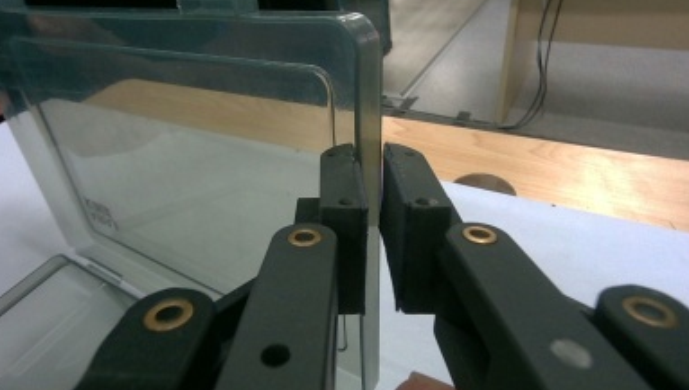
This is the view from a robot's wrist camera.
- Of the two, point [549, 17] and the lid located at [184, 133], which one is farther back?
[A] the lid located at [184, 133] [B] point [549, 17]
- B
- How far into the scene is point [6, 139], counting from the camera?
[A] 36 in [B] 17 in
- B
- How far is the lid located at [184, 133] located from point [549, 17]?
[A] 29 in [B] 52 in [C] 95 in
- B
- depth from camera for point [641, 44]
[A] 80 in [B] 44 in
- B
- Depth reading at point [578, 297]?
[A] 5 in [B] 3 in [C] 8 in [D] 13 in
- C
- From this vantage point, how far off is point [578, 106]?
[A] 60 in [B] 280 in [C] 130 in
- A
